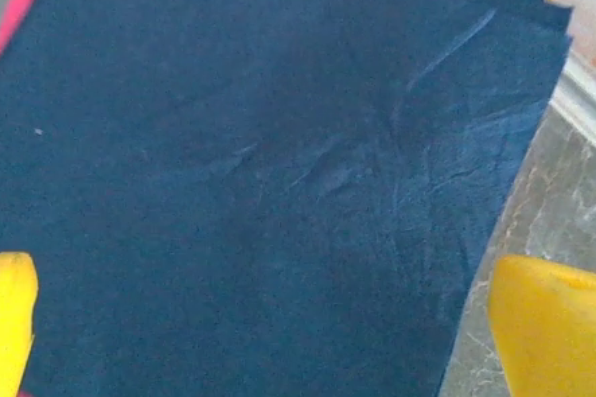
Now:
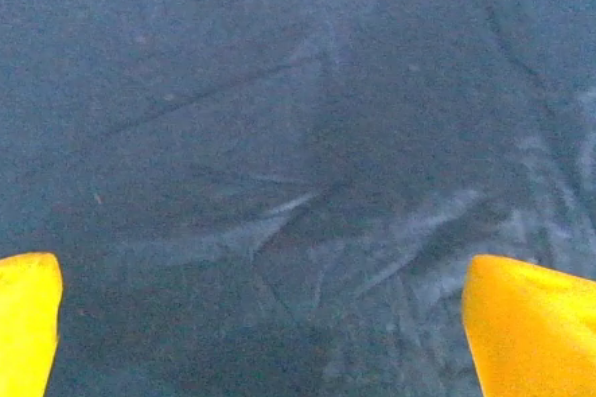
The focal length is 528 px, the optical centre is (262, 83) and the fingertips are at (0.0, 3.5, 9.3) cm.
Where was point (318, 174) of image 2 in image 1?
[259, 132]
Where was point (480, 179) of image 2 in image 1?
[342, 129]
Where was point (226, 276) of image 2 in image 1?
[211, 188]
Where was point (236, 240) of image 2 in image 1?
[216, 168]
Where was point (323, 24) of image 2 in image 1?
[260, 55]
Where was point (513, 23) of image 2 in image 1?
[358, 49]
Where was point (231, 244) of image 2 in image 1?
[213, 171]
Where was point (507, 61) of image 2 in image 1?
[356, 69]
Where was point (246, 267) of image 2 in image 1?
[222, 181]
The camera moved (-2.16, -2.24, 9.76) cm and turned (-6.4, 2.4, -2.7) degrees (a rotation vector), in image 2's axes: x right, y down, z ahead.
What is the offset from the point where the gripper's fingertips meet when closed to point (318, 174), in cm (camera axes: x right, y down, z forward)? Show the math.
Match in image 1: (259, 132)
Lens distortion: small
With the camera's turn undone = (259, 132) rotated by (6.4, -2.4, 2.7) degrees = (236, 72)
Disparity in y = 72 − 174 = -102 px
Pixels from centre = 72 − 83 = -11 px
Depth = (focal length × move down − pixels from centre × move ahead) ÷ disparity = (528 × (-2.24) − (-11) × 9.76) ÷ (-102) = (-1182.72 − (-107.36)) ÷ (-102) = -1075.36 ÷ (-102) = 10.5 cm
Right of the camera = (x − centre x) × depth ÷ focal length = (318 − 262) × 10.5 ÷ 528 = 1.1 cm
Down from the camera = (y − centre y) × depth ÷ focal length = (174 − 83) × 10.5 ÷ 528 = 1.8 cm
From the fingertips = (right, down, depth) − fingertips = (1.1, 1.8, 10.5) − (0.0, 3.5, 9.3) = (1.1, -1.7, 1.2) cm
Would the fingertips close on that exact spot? no
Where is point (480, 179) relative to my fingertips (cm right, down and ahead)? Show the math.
Match in image 1: (342, 129)
Lens distortion: small
With the camera's turn undone = (342, 129) rotated by (6.4, -2.4, 2.7) degrees = (318, 73)
Disparity in x = 318 − 480 = -162 px
Pixels from centre = 318 − 262 = 56 px
Depth = (focal length × move right − pixels from centre × move ahead) ÷ disparity = (528 × (-2.16) − 56 × 9.76) ÷ (-162) = (-1140.48 − 546.56) ÷ (-162) = -1687.04 ÷ (-162) = 10.4 cm
Right of the camera = (x − centre x) × depth ÷ focal length = (480 − 262) × 10.4 ÷ 528 = 4.3 cm
Down from the camera = (y − centre y) × depth ÷ focal length = (179 − 83) × 10.4 ÷ 528 = 1.9 cm
From the fingertips = (right, down, depth) − fingertips = (4.3, 1.9, 10.4) − (0.0, 3.5, 9.3) = (4.3, -1.6, 1.1) cm
Would the fingertips close on that exact spot? no
